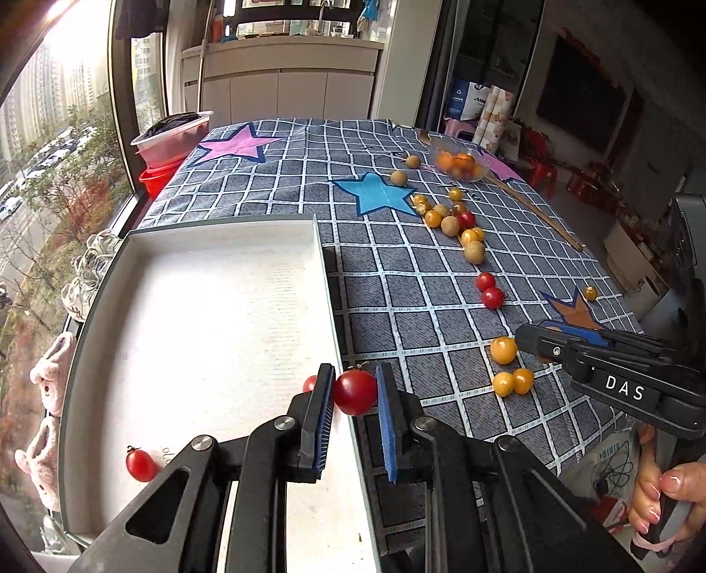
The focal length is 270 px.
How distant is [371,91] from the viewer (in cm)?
132.1

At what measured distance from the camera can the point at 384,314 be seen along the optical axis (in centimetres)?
23.1

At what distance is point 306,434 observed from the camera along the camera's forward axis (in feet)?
0.245

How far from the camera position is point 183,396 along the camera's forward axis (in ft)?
0.514

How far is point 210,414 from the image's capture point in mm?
153

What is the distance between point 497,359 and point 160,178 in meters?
1.243

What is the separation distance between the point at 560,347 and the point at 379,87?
1.728 metres

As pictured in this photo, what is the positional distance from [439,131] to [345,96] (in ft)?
2.253

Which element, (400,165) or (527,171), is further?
(527,171)

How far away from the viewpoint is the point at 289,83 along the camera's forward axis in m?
1.173

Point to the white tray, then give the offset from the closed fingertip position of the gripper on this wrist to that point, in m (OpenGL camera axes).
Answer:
[212, 309], offset (-0.120, 0.028, -0.076)

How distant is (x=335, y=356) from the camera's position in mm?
169

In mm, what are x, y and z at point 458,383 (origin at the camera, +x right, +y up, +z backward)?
(82, -65, -200)

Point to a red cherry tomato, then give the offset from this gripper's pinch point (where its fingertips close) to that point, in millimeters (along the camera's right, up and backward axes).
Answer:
(354, 392), offset (0, -2, 24)

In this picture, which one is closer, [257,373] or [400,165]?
[257,373]

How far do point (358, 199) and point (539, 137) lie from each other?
2587 mm

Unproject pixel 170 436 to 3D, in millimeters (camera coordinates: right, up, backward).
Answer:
(-125, -91, -136)

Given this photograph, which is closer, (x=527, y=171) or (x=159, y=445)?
(x=159, y=445)

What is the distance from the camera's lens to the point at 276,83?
114.7 cm
